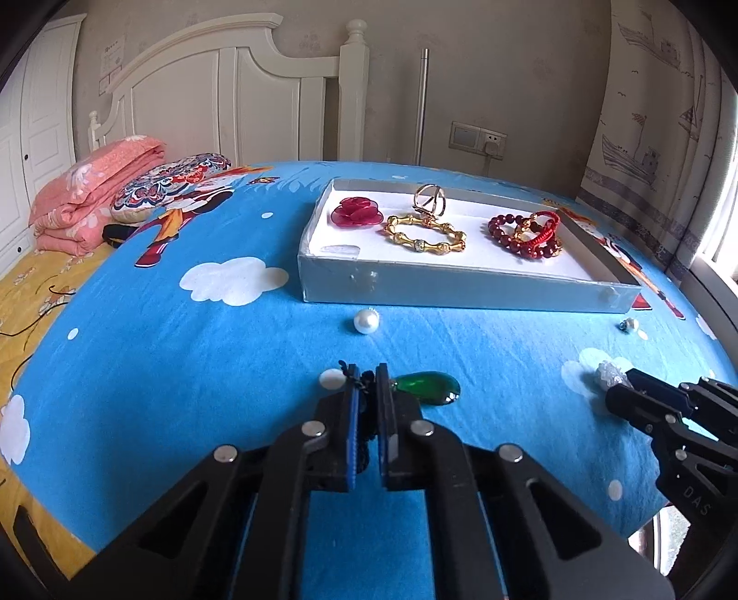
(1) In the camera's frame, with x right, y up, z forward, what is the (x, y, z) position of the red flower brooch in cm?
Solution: (-0.9, 8.1, 24.6)
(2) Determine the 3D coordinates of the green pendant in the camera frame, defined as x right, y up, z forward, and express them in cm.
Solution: (2.7, -3.7, 12.2)
